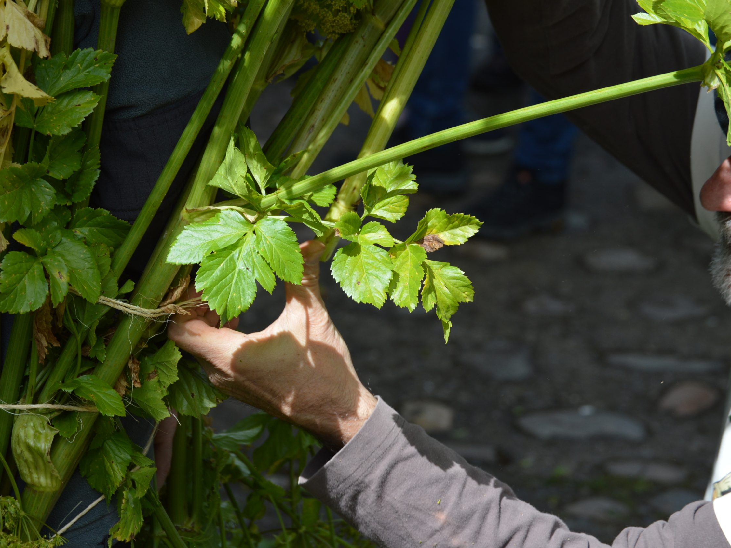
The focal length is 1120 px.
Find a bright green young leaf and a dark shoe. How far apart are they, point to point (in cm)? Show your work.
Bright green young leaf: pixel (209, 237), depth ≈ 81.6 cm
Dark shoe: pixel (521, 207), depth ≈ 296.6 cm
Difference in the image plane ≈ 63.9 cm
Depth difference = 296.6 - 81.6 = 215.0 cm
Distance = √(difference in the image plane² + depth difference²) = √(63.9² + 215.0²) = 224.3 cm
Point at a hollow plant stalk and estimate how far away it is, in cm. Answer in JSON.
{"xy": [481, 128], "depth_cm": 81.5}
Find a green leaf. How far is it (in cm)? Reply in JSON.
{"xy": [231, 278], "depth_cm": 81.1}
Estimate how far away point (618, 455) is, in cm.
203.7
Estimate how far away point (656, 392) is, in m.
2.20
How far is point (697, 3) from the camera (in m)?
0.79
